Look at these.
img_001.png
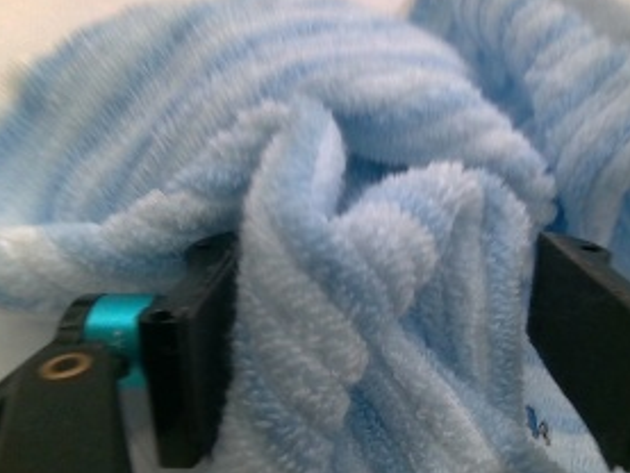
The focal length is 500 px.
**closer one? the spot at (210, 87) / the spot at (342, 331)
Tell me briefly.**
The spot at (342, 331) is nearer.

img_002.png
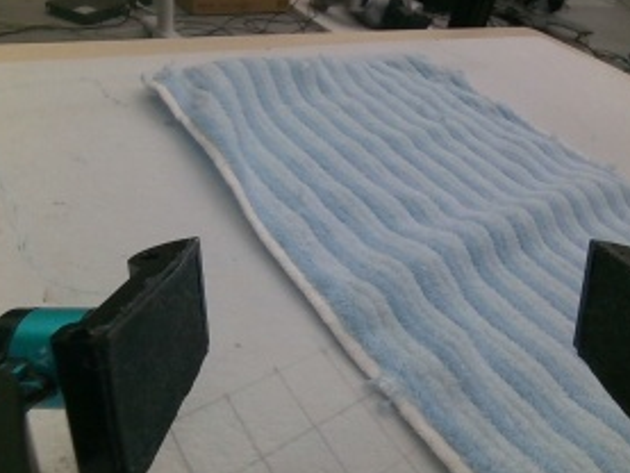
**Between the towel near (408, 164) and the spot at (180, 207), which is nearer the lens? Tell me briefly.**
That would be the spot at (180, 207).

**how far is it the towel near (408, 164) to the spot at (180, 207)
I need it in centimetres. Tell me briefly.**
It comes to 14.3 cm.

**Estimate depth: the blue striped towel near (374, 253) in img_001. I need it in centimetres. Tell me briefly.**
7.7 cm from the camera.

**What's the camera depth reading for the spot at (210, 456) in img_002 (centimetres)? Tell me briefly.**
About 14.8 cm from the camera.

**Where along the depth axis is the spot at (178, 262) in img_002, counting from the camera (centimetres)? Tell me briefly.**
I'd say 9.0 cm.

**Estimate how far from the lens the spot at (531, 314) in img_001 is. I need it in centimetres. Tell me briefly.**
I'd say 9.5 cm.

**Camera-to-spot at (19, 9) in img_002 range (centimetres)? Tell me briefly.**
The depth is 194.4 cm.

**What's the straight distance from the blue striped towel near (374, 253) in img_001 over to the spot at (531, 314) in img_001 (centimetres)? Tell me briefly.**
Roughly 4.0 cm.

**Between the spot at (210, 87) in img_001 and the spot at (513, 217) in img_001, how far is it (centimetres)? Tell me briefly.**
Looks like 6.7 cm.

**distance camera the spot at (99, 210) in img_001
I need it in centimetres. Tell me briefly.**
It's 10.1 cm away.

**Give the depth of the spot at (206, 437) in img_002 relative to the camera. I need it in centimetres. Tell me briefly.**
Roughly 15.2 cm from the viewpoint.

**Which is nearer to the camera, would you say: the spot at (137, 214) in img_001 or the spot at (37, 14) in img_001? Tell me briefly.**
Looks like the spot at (137, 214) in img_001.

